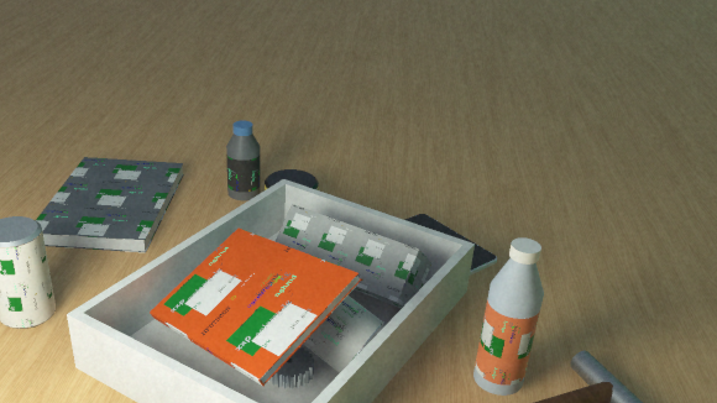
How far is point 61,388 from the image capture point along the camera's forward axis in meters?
0.795

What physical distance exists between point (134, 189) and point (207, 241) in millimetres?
259

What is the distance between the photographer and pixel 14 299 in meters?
0.852

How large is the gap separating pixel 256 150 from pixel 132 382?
476 mm

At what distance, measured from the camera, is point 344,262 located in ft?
3.067

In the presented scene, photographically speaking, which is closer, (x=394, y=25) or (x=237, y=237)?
(x=237, y=237)

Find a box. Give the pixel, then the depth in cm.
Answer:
(360, 254), 93.2 cm

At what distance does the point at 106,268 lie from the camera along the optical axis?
39.32 inches

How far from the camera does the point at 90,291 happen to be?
95.3cm

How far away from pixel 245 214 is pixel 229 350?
0.961 feet

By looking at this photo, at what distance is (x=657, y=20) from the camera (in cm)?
230.7

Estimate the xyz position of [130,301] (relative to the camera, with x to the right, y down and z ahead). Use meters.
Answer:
(-0.264, 0.115, 0.858)

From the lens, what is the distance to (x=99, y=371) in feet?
2.631

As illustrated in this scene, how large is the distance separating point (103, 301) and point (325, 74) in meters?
1.013

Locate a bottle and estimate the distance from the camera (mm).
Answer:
(509, 320), 789 mm

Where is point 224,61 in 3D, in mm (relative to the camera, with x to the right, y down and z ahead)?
(-315, -328, 1769)

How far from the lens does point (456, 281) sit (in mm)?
953
